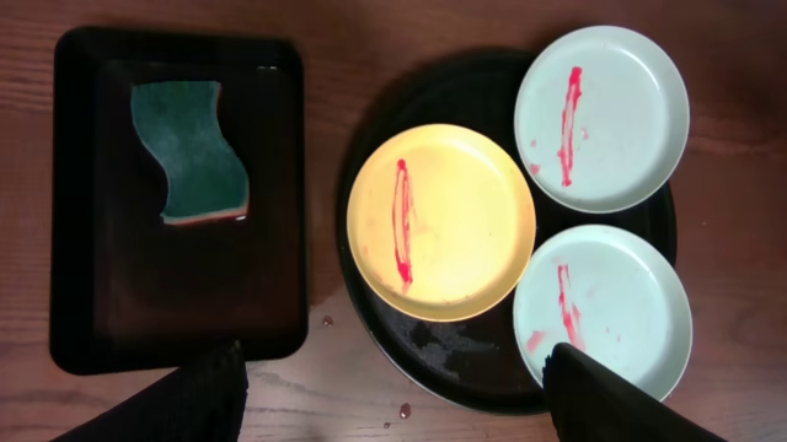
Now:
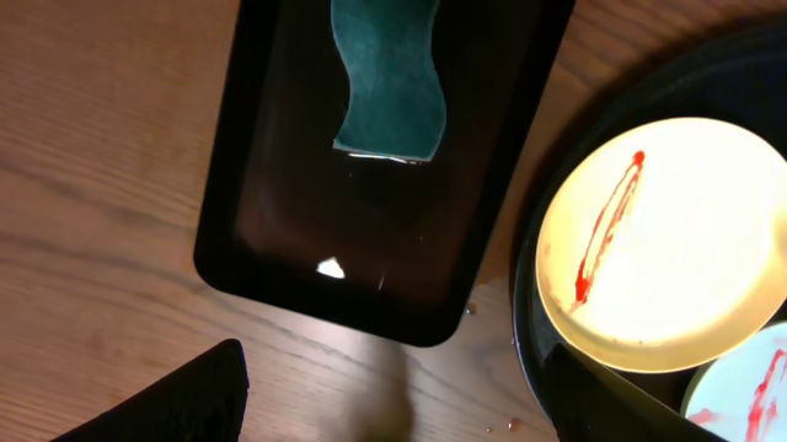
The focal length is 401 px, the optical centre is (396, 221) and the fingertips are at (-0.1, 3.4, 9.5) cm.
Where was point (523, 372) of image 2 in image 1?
[388, 358]
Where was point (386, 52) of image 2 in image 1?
[184, 141]
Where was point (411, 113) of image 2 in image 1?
[217, 179]
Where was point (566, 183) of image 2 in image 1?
[354, 196]
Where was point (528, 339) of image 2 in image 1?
[384, 332]
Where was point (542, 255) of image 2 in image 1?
[363, 255]
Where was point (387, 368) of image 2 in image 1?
[277, 403]
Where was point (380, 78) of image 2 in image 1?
[186, 160]
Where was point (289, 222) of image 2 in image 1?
[145, 300]
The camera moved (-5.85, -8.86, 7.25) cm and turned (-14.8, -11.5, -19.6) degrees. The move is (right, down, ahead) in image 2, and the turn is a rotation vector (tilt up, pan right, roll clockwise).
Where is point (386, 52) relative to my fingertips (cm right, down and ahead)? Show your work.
In image 1: (184, 141)
Lens distortion: small
With the camera's turn undone = (184, 141) rotated by (14.8, 11.5, 19.6) degrees = (317, -20)
Parallax in y = -20 - 52 = -72 px
Pixels from centre = -20 - 221 = -241 px
Depth = (focal length · move down - pixels from centre · move ahead) / parallax = (401 · (-8.86) - (-241) · 7.25) / (-72) = (-3552.86 - (-1747.25)) / (-72) = -1805.61 / (-72) = 25.1 cm
Right of the camera ≈ -0.6 cm
Down from the camera ≈ -10.7 cm
From the fingertips = (right, down, depth) - fingertips = (-0.6, -10.7, 25.1) - (-0.1, 3.4, 9.5) = (-0.5, -14.1, 15.6) cm
Between the fingers? no
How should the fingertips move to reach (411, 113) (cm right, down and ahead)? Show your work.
In image 1: (217, 179)
Lens distortion: small
With the camera's turn undone = (217, 179) rotated by (14.8, 11.5, 19.6) degrees = (338, 30)
Parallax in y = 30 - 113 = -83 px
Pixels from centre = 30 - 221 = -191 px
Depth = (focal length · move down - pixels from centre · move ahead) / parallax = (401 · (-8.86) - (-191) · 7.25) / (-83) = (-3552.86 - (-1384.75)) / (-83) = -2168.11 / (-83) = 26.1 cm
Right of the camera = (x - centre x) · depth / focal length = (411 - 396) · 26.1 / 401 = 1.0 cm
Down from the camera = (y - centre y) · depth / focal length = (113 - 221) · 26.1 / 401 = -7.0 cm
From the fingertips = (right, down, depth) - fingertips = (1.0, -7.0, 26.1) - (-0.1, 3.4, 9.5) = (1.1, -10.4, 16.6) cm
Between the fingers? no
